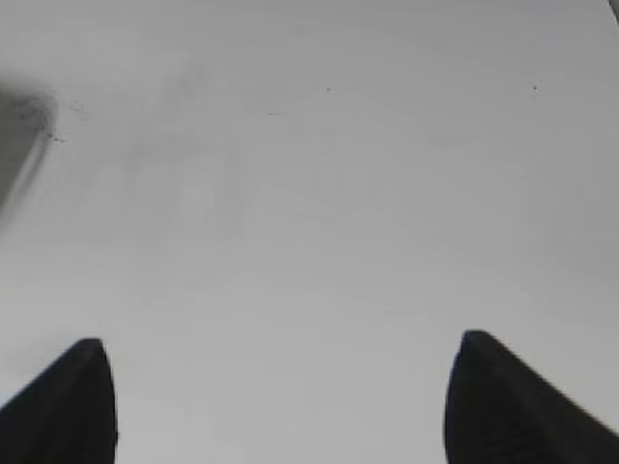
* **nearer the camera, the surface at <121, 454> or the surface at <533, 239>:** The surface at <121, 454>
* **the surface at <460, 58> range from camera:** 0.529 m
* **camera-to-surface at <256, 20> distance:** 0.544 m
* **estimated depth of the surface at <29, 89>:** 0.479 m
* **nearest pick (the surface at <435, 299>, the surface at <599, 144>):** The surface at <435, 299>
